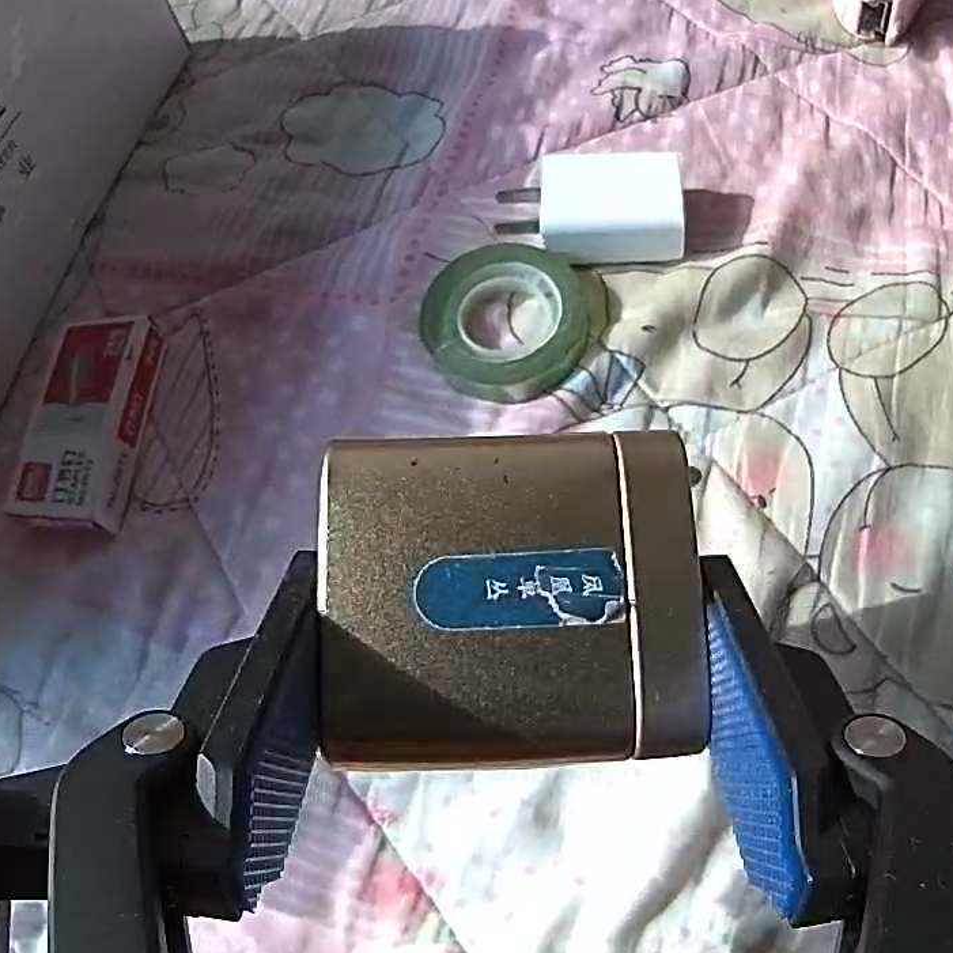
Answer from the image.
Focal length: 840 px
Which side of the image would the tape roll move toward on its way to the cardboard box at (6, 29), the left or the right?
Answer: left
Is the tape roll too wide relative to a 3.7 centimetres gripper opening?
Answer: yes
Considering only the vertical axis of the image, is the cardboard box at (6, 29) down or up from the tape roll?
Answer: up
